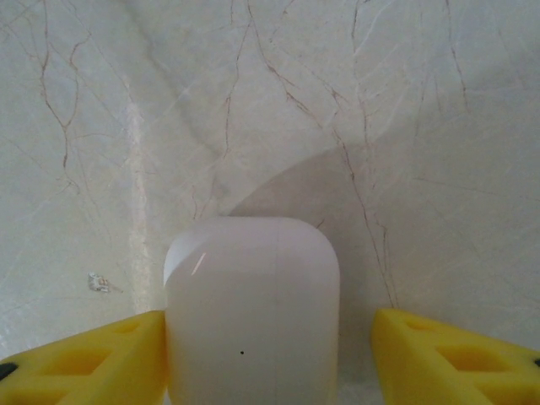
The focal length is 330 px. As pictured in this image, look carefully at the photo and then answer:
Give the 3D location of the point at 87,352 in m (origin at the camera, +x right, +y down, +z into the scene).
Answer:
(-0.038, 0.032, 0.071)

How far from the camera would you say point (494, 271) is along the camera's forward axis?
8.8 cm

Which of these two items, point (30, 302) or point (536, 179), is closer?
point (536, 179)

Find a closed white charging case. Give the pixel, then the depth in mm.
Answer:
(251, 308), 77 mm

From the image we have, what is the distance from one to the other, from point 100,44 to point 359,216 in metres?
0.088

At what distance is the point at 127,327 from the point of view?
0.081m

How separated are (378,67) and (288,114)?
0.026 metres

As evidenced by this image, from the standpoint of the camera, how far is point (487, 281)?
0.089m

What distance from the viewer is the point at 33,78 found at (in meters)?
0.098

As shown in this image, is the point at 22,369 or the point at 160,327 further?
the point at 160,327

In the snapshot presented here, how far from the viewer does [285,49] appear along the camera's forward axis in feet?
0.292

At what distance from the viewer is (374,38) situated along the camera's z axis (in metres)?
0.086

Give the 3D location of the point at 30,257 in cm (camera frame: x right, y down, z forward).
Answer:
(-7.4, 1.7, 10.4)

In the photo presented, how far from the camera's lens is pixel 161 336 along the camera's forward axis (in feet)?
0.279

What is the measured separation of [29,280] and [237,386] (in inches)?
2.98

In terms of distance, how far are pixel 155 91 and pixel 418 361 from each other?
0.306 ft

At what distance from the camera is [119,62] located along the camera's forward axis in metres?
0.094

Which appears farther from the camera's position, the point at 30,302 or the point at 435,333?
the point at 30,302
